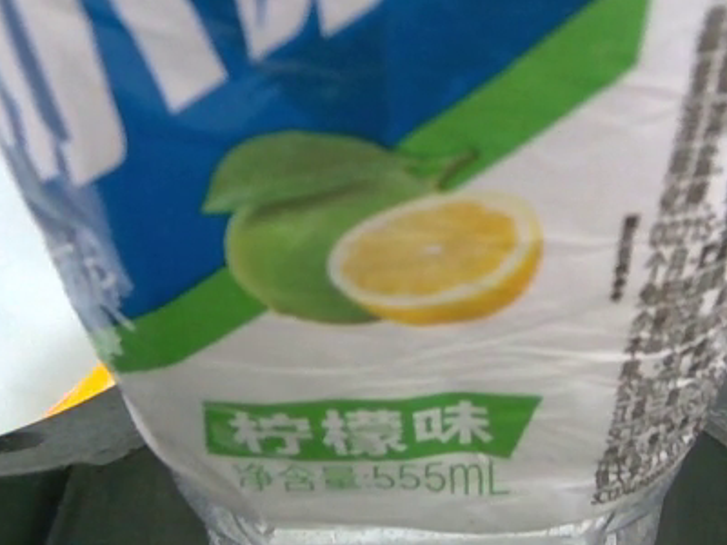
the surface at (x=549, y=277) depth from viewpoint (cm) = 5.5
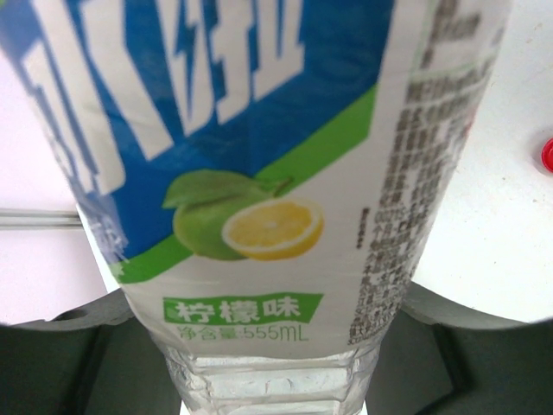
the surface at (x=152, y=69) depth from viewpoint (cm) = 4.4
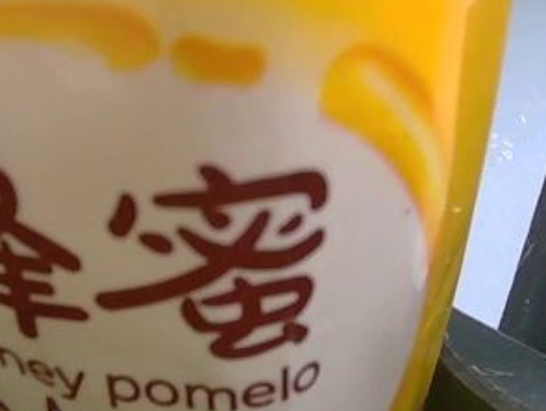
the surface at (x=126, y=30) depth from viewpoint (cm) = 4.7
